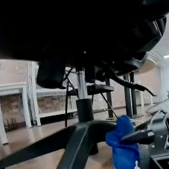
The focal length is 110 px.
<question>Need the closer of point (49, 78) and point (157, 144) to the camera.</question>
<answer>Point (157, 144)</answer>
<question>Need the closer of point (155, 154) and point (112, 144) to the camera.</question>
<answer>Point (155, 154)</answer>
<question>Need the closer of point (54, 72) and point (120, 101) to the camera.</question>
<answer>Point (54, 72)</answer>
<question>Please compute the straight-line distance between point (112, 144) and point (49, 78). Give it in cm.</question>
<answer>21.7 cm</answer>
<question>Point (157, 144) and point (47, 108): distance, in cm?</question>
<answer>282.6 cm</answer>
